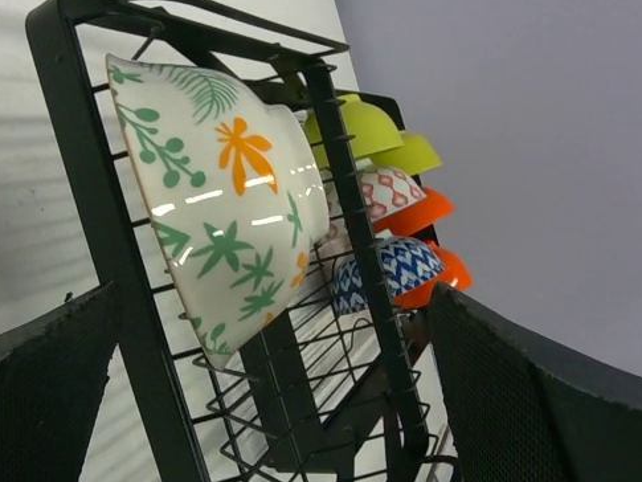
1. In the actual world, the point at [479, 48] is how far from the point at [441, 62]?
Roughly 57 mm
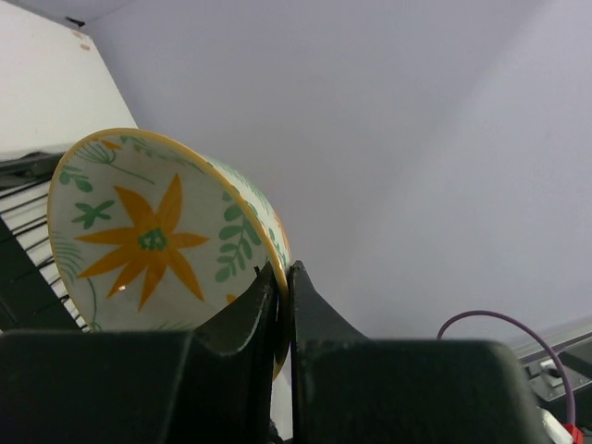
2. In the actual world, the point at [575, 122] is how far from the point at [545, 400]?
Roughly 545 mm
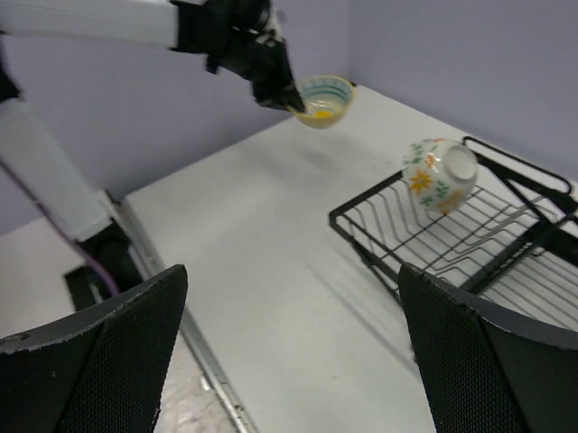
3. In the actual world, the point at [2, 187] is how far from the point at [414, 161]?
Roughly 754 mm
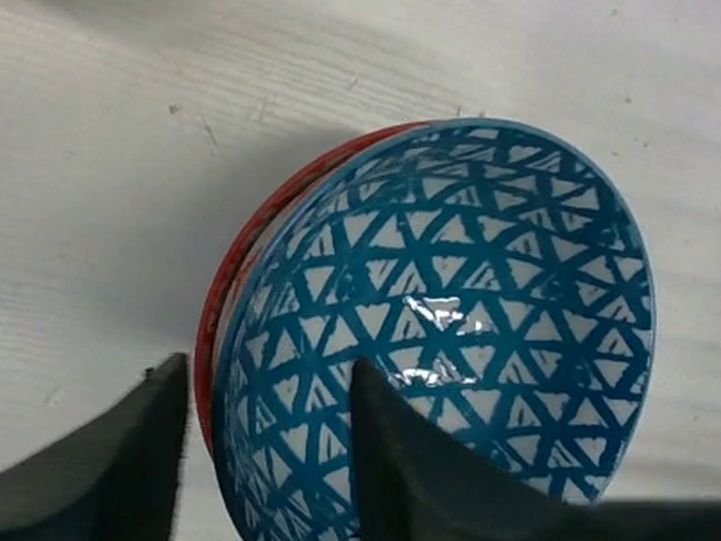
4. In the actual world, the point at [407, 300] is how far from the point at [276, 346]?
Roughly 42 mm
